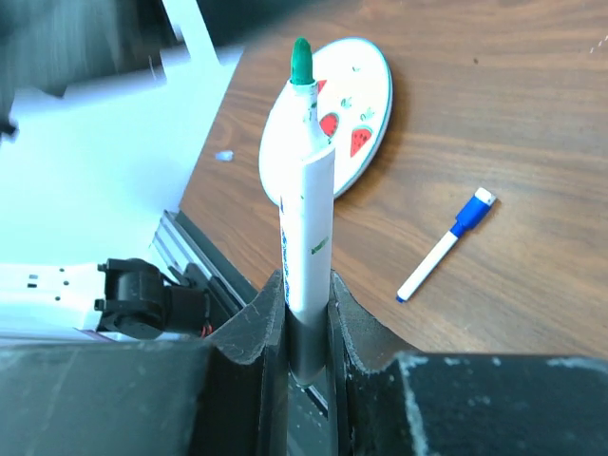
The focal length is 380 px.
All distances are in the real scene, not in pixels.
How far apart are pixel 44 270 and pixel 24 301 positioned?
37mm

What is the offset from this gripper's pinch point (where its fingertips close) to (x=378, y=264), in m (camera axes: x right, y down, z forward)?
(0.063, 0.010, 0.195)

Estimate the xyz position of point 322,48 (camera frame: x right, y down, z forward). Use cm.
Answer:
(1.3, -22.7, 45.7)

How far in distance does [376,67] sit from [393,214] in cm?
15.8

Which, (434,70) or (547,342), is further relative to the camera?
(434,70)

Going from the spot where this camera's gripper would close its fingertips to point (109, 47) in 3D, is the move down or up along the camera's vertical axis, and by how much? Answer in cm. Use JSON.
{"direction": "up", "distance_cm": 9.3}

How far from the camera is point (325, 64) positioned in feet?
1.501

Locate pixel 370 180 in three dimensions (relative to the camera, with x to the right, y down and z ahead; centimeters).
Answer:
(5.9, -5.4, 37.7)

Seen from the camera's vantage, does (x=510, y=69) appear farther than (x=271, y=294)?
Yes

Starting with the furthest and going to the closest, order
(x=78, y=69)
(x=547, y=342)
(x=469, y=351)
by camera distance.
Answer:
(x=547, y=342) → (x=78, y=69) → (x=469, y=351)

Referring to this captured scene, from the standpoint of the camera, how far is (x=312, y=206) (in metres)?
0.084

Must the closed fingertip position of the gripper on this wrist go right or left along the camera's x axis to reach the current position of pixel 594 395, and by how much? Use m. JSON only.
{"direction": "right", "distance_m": 0.026}

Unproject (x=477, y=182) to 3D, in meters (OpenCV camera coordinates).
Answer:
(0.131, -0.040, 0.294)

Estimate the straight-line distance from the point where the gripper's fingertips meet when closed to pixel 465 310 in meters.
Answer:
0.177

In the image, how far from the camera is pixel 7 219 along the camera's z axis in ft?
1.979

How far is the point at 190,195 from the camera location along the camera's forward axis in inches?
27.24

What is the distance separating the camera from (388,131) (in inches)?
14.73

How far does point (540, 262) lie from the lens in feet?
0.816

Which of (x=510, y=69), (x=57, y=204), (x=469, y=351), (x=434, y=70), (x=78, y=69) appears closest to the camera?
(x=469, y=351)

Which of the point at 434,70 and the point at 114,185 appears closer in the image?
the point at 434,70

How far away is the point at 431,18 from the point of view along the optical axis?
1.209ft

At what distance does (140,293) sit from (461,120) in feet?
1.260

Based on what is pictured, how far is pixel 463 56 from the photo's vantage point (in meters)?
0.331

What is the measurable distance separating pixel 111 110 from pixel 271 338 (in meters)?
0.675

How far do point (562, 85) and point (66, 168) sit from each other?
0.692 metres

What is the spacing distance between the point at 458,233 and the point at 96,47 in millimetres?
254

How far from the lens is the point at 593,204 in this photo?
0.768 ft
